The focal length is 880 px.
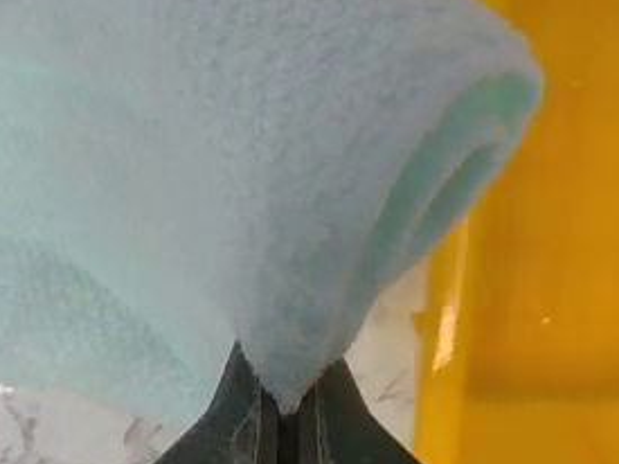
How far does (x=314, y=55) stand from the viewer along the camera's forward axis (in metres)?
0.140

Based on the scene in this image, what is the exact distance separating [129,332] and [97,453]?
8.4cm

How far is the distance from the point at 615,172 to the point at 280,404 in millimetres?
202

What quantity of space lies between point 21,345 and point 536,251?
0.539ft

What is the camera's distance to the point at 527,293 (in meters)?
0.292

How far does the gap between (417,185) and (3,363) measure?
17.1 cm

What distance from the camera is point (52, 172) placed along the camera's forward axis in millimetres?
232

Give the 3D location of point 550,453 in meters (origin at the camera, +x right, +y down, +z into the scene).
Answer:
(0.075, 0.069, 0.275)

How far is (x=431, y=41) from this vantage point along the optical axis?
0.138 metres

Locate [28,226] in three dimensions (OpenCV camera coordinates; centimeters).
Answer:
(-8.0, -0.2, 24.8)

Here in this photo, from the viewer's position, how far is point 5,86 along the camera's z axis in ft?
0.760

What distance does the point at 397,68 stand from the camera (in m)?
0.136

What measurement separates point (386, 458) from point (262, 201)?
5.4cm

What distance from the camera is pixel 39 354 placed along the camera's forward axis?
259mm

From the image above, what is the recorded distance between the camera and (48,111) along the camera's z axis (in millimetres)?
223

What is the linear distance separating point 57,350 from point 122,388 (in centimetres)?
2.3

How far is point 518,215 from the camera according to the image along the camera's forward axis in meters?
0.284

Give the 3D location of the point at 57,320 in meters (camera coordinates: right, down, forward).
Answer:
(-0.073, 0.026, 0.254)
